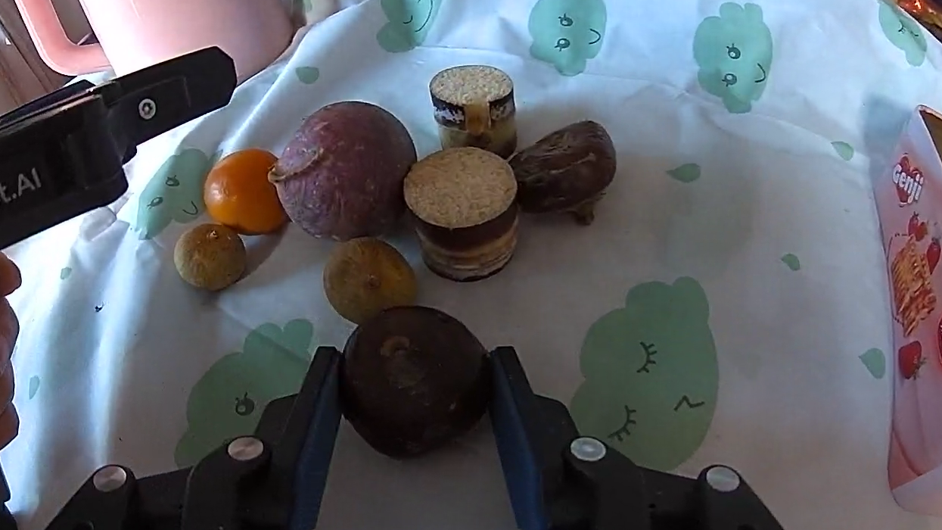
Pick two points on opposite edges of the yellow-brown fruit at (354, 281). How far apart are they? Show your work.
Actual size ~ 2.6 cm
Opposite edges: (325, 292), (407, 262)
Size in the image = sqrt((407 - 325)**2 + (292 - 262)**2) = 87 px
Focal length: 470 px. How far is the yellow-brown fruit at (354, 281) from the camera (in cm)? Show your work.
Distance = focal length * actual size / size in the image = 470 * 2.6 / 87 = 14.0 cm
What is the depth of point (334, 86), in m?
0.232
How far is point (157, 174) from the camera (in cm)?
20.2
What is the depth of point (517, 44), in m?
0.230
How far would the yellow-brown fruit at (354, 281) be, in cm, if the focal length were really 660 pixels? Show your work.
Distance = focal length * actual size / size in the image = 660 * 2.6 / 87 = 19.7 cm
